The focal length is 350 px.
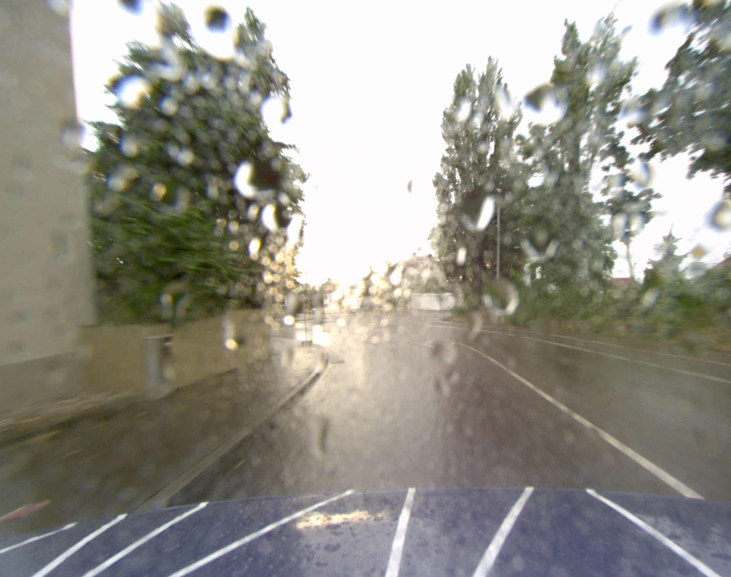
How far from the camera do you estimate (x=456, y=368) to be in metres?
8.80

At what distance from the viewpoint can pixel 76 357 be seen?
6.42 meters

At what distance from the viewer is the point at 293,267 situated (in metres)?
12.7

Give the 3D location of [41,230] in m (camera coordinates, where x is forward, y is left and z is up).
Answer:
(6.06, 4.78, 0.83)

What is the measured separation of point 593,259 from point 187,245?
34.2 m

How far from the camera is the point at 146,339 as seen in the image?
6.63m

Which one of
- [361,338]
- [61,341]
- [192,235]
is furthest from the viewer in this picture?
[361,338]

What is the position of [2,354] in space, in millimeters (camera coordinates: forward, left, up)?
(5417, 4845, -926)

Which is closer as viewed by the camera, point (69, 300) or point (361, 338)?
point (69, 300)

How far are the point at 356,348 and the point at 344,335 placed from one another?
8290 millimetres

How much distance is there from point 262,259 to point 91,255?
458cm

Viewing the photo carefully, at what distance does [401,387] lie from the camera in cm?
735

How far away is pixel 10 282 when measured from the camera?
5565mm

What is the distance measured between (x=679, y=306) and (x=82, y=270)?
55.0ft

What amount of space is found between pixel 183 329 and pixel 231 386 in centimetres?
278

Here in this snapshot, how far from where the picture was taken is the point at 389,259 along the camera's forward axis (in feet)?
197

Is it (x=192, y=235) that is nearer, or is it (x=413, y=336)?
(x=192, y=235)

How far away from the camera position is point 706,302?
11329 mm

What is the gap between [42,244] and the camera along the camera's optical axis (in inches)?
238

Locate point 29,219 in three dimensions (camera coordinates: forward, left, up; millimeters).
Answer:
(5899, 4795, 959)

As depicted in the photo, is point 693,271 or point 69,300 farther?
point 693,271

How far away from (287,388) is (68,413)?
331 cm

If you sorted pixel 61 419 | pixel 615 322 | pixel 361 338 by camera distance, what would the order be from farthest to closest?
1. pixel 361 338
2. pixel 615 322
3. pixel 61 419
